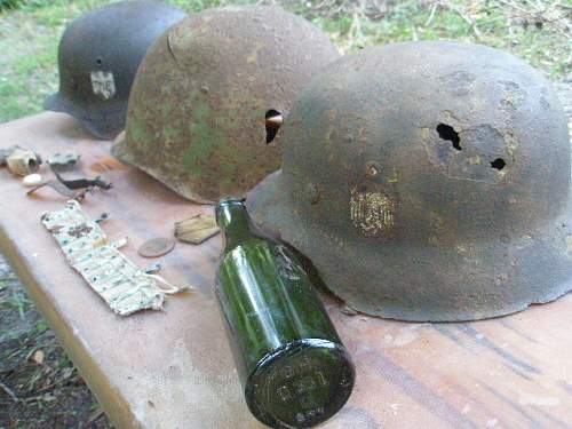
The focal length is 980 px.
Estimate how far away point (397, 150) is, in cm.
70.9
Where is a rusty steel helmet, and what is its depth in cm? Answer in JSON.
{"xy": [220, 97], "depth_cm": 87.4}
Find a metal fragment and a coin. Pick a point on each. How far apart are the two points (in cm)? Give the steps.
Metal fragment: pixel (84, 182), depth ≈ 94.6 cm
Coin: pixel (156, 247), depth ≈ 84.9 cm
Difference in the image plane ≈ 10.2 cm
Depth difference = 94.6 - 84.9 = 9.7 cm
Straight-line distance = √(difference in the image plane² + depth difference²) = √(10.2² + 9.7²) = 14.1 cm
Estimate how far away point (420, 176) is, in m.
0.708
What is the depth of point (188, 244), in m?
0.852
